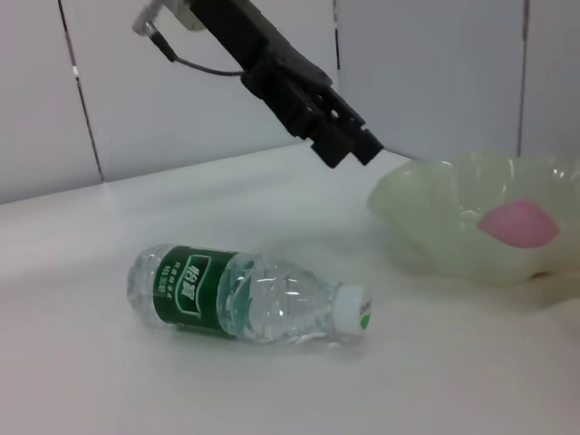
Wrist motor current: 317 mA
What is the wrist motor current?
The wrist motor current is 317 mA.
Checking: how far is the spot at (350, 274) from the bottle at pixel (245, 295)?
0.134 m.
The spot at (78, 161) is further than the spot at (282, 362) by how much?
0.434 m.
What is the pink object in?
The pink object is in the pale green bowl with a wavy edge.
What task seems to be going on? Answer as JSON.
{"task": "possibly reaching for the water bottle on its side, perhaps to move it"}
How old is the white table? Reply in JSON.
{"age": null, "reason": "can't tell from the photo"}
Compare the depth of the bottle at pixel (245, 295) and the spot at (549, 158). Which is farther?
The spot at (549, 158).
